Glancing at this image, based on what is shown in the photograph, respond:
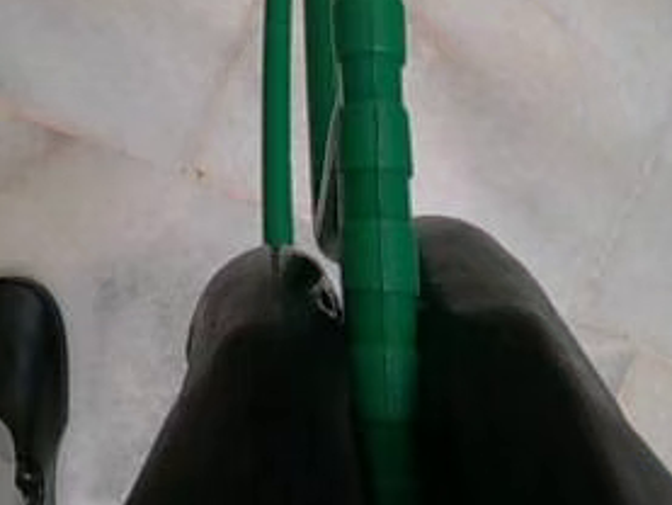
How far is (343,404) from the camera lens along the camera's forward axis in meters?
0.066

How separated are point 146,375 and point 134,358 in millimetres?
13

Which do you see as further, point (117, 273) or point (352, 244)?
point (117, 273)

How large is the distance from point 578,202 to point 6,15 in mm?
385

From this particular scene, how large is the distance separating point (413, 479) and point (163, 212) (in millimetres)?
557

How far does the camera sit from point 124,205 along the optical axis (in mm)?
606

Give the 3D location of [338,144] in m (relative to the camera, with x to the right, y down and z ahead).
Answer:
(0.000, -0.008, 0.074)

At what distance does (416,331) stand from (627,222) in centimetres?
63.1

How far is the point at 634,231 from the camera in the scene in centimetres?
67.8

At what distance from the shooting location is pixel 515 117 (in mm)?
651

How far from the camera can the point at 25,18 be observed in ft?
1.908

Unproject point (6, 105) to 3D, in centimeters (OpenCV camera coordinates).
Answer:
(-20.4, -9.1, 58.5)

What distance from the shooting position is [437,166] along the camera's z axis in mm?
643

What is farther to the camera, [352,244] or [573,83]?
[573,83]

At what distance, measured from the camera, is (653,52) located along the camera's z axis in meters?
0.667

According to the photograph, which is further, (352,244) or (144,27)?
(144,27)

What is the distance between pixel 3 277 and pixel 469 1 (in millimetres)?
342

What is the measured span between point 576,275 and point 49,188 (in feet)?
1.135

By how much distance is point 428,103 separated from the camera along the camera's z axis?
2.092ft

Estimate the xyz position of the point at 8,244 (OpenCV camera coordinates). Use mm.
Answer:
(-205, -5, 594)

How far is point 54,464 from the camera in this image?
601 millimetres
